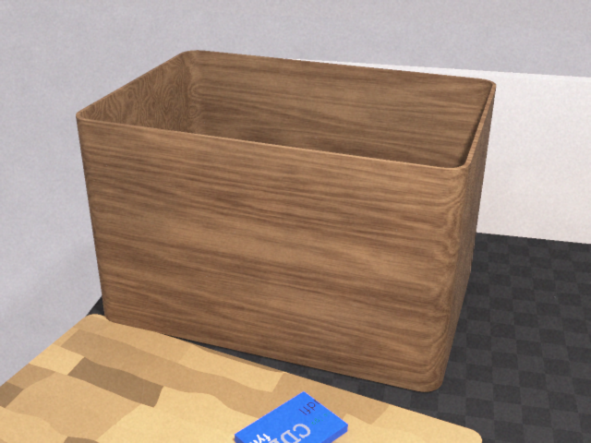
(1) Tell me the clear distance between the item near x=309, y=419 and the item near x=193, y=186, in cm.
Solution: 4.0
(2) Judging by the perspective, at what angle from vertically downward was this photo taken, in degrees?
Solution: 62
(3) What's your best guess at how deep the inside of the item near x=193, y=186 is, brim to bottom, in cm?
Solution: 19.9
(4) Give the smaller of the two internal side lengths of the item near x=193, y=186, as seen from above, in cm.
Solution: 21.6
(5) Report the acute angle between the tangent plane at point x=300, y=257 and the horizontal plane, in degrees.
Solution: 90
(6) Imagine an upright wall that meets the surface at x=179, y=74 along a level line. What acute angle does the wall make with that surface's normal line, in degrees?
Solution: 90
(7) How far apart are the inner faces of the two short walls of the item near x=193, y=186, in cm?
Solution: 31.8
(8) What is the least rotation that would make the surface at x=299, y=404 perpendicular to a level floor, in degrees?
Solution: 90
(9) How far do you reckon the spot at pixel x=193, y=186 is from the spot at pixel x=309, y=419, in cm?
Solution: 20.6
